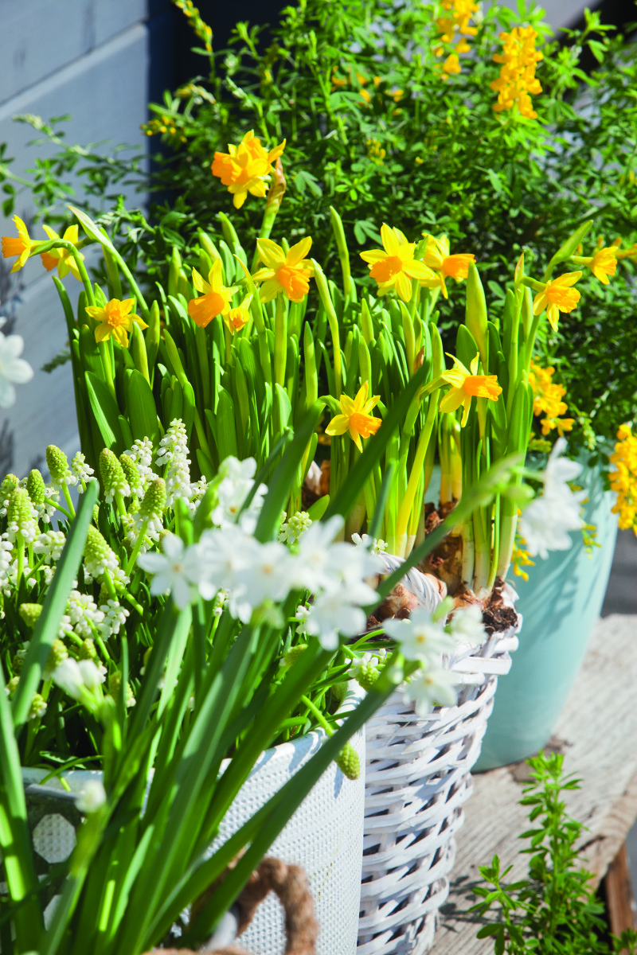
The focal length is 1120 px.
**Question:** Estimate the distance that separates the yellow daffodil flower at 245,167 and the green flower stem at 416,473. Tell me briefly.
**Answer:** Roughly 255 mm.

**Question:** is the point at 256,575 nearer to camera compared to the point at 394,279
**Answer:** yes

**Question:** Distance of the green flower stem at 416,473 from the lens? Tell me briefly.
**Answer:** 833 mm, roughly.

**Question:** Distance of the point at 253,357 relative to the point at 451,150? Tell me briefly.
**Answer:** My estimate is 295 mm.

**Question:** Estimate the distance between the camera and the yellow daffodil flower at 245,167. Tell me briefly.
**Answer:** The yellow daffodil flower at 245,167 sits about 810 mm away.

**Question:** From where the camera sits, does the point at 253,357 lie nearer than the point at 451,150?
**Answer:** yes

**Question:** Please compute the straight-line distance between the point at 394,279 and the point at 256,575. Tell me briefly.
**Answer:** Just about 346 mm.

